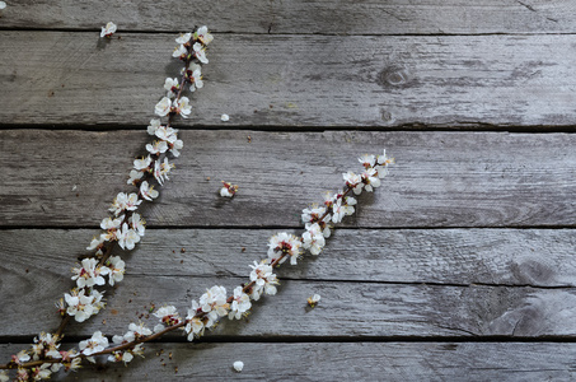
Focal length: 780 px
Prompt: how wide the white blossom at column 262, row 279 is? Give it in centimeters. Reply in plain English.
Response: The real width of the white blossom at column 262, row 279 is roughly 2.5 cm.

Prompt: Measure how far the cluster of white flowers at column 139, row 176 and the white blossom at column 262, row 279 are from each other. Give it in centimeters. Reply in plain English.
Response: Straight-line distance, the cluster of white flowers at column 139, row 176 to the white blossom at column 262, row 279: 15.5 cm.

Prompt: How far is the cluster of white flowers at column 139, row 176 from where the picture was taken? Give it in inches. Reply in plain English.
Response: The depth of the cluster of white flowers at column 139, row 176 is 29.3 in.

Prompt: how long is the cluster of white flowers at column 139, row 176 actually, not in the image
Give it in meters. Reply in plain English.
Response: The maximum extent of the cluster of white flowers at column 139, row 176 is roughly 0.299 m.

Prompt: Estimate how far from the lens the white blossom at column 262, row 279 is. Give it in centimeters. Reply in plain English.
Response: From the lens, the white blossom at column 262, row 279 is about 71.6 cm away.

